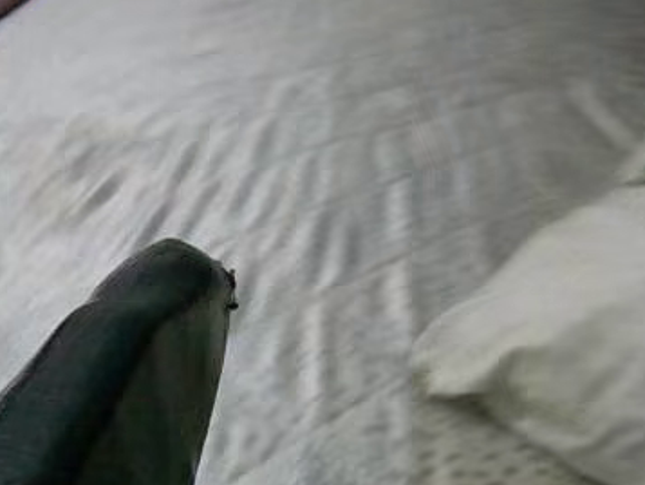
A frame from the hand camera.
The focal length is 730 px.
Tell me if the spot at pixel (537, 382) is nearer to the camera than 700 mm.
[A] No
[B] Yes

B

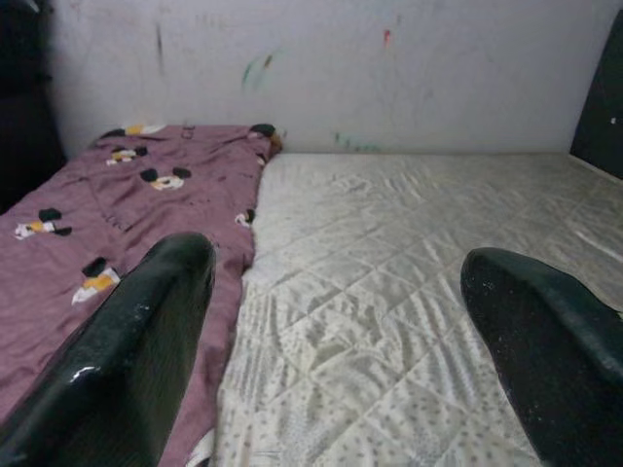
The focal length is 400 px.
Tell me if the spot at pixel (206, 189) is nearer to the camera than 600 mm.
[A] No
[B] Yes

A

